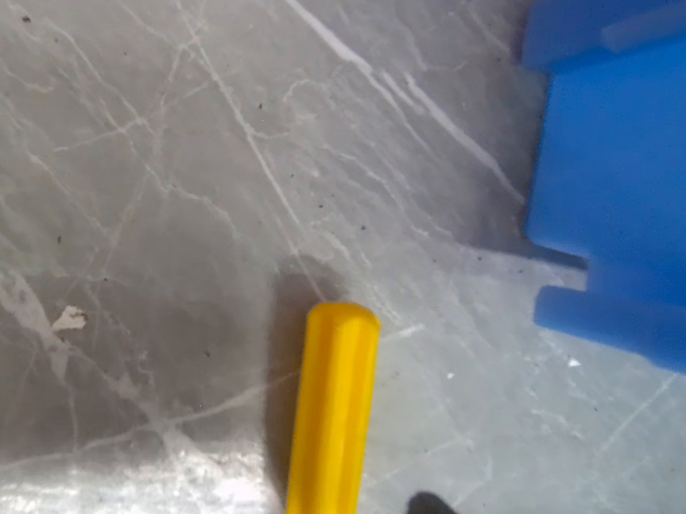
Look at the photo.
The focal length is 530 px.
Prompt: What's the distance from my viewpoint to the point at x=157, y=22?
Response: 11.8 cm

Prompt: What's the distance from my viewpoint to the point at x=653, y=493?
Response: 19.0 cm

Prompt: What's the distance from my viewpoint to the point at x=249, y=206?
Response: 13.2 cm

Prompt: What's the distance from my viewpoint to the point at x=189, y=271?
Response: 12.7 cm

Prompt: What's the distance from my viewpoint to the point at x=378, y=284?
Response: 14.8 cm

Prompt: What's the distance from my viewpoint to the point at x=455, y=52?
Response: 15.0 cm

